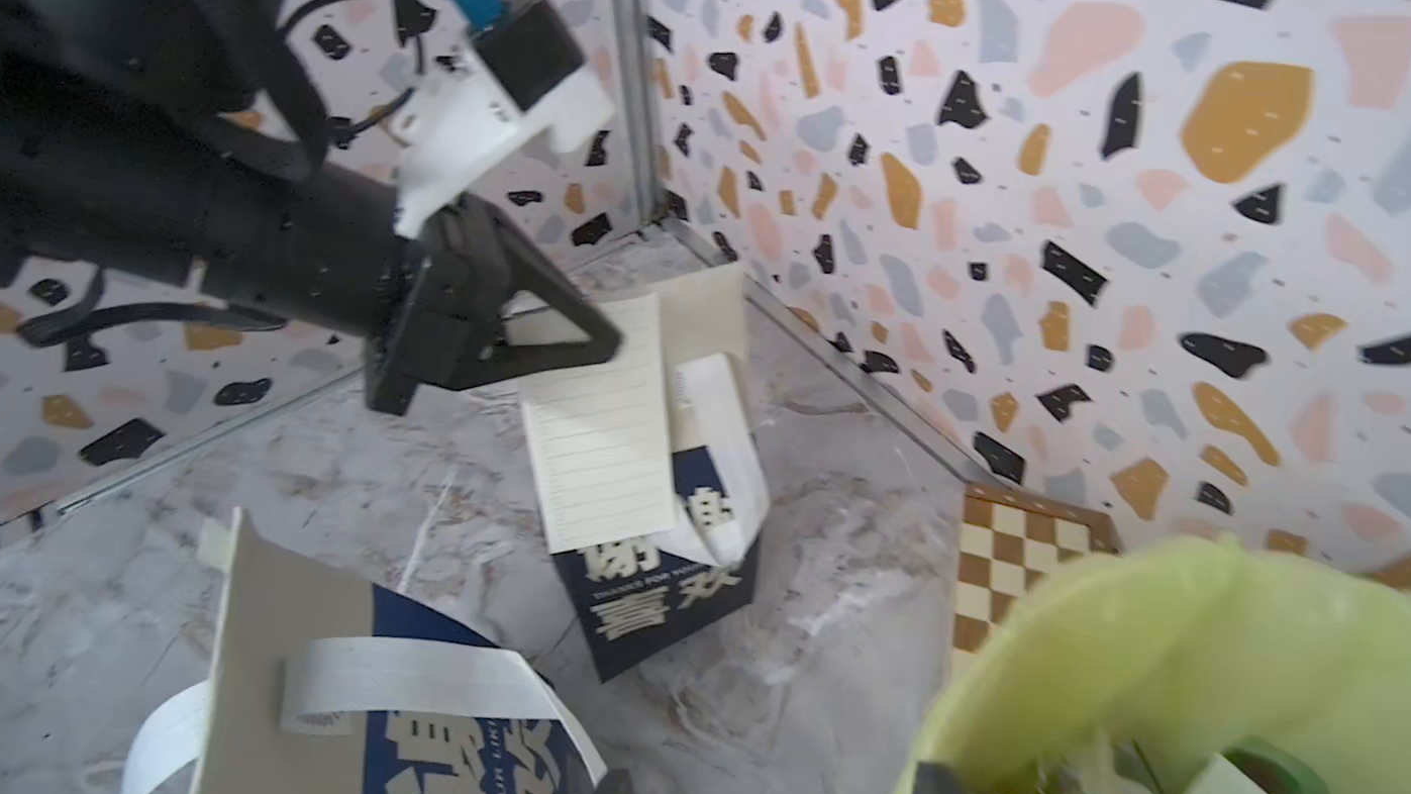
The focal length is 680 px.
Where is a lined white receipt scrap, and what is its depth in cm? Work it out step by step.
Location: (593, 412)
Edge pixels: (527, 434), (666, 413)
Size in pixels = sqrt((666 - 527)^2 + (434 - 413)^2) = 141 px
Actual size ≈ 6.6 cm
Distance = focal length * actual size / size in pixels = 680 * 6.6 / 141 = 31.8 cm
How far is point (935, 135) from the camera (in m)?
0.526
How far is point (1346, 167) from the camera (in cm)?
34.8
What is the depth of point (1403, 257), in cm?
34.7
